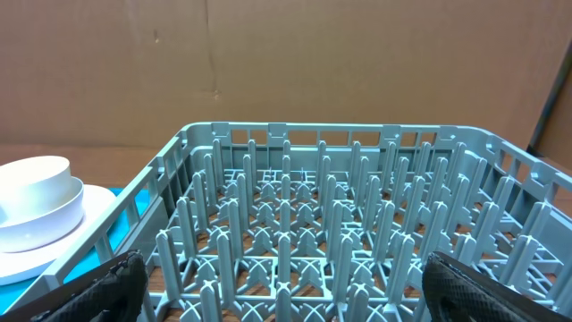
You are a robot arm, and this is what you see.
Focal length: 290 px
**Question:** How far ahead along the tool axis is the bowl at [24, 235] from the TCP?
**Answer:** 18.6 centimeters

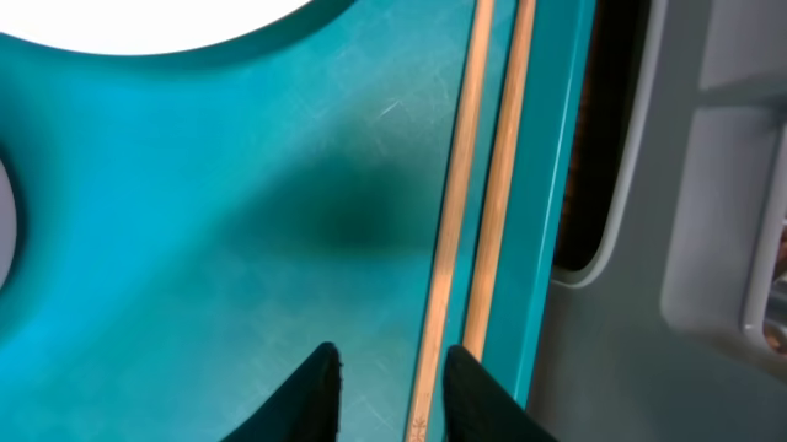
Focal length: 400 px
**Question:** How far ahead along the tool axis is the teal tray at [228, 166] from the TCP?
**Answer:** 5.9 centimeters

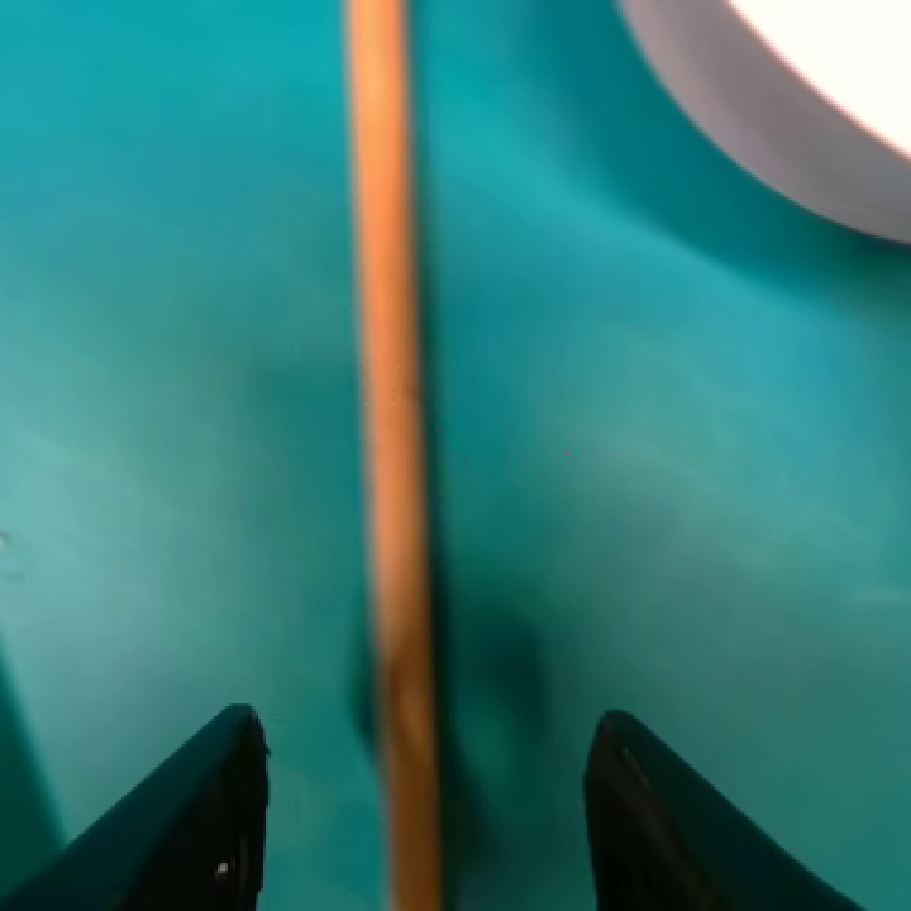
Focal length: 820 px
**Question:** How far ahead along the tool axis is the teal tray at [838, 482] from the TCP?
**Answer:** 3.3 centimeters

